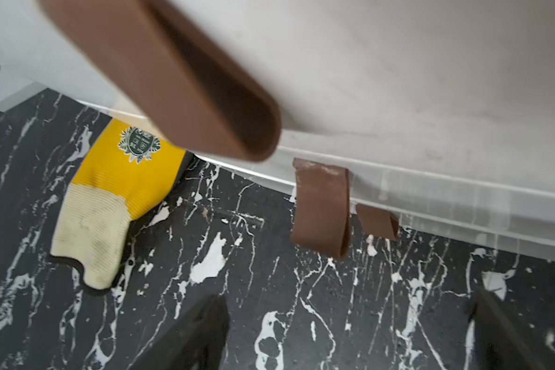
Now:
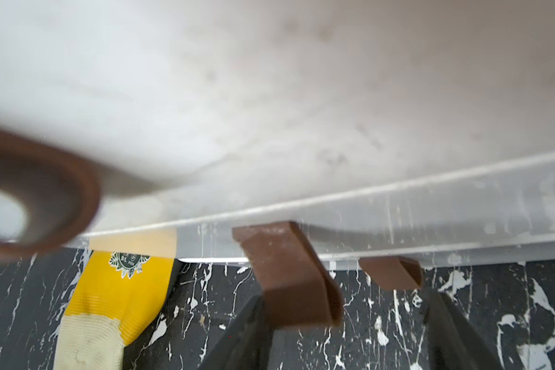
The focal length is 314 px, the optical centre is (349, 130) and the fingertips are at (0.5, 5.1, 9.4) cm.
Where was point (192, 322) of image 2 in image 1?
[195, 213]
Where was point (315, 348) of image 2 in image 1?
[310, 249]
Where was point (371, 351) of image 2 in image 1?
[360, 258]
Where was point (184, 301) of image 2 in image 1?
[188, 194]
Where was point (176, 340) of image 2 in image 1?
[177, 225]
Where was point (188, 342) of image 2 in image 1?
[190, 228]
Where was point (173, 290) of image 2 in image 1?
[178, 183]
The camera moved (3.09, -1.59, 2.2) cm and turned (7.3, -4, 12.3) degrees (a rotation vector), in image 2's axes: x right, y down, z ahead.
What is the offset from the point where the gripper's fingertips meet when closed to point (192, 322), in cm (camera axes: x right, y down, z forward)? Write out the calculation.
Match in image 1: (195, 213)
Lens distortion: small
Corrected for the turn = (195, 213) rotated by (-7.3, 4, -12.3) degrees = (240, 284)
Disparity in x = 240 - 192 = 48 px
Pixels from centre = 240 - 349 = -109 px
Depth = (focal length * move right - pixels from centre * move ahead) / disparity = (314 * 3.09 - (-109) * 2.2) / 48 = (970.26 - (-239.8)) / 48 = 1210.06 / 48 = 25.2 cm
Right of the camera ~ -12.6 cm
Down from the camera ~ 14.4 cm
From the fingertips = (right, down, depth) - fingertips = (-12.6, 14.4, 25.2) - (0.5, 5.1, 9.4) = (-13.1, 9.3, 15.8) cm
Between the fingers? no
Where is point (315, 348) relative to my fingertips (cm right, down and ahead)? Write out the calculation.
Match in image 1: (310, 249)
Lens distortion: small, but non-square pixels can throw off triangulation
Estimated depth ~ 20.4 cm
Right of the camera ~ -2.2 cm
Down from the camera ~ 13.2 cm
From the fingertips = (right, down, depth) - fingertips = (-2.2, 13.2, 20.4) - (0.5, 5.1, 9.4) = (-2.7, 8.1, 11.0) cm
Between the fingers? no
